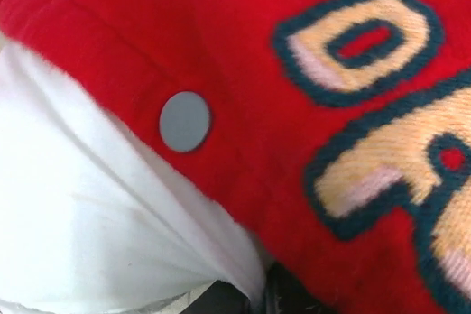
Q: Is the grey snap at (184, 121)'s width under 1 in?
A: Yep
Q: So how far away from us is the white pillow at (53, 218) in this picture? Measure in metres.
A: 0.132
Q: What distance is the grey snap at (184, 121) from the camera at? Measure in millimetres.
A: 108
